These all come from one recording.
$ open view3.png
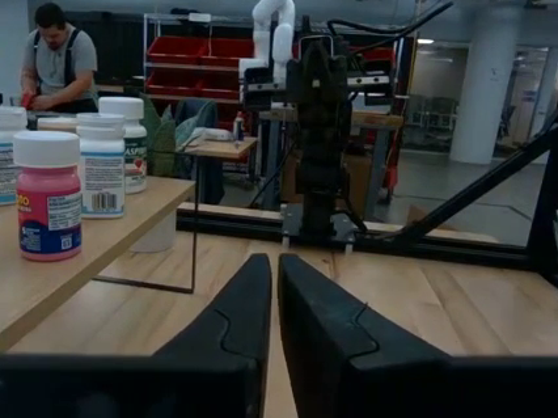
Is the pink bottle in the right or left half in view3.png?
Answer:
left
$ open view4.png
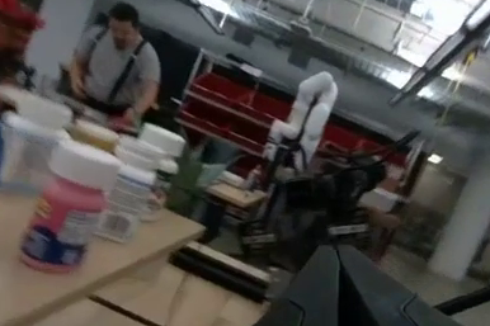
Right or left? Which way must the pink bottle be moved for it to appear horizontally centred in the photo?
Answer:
right
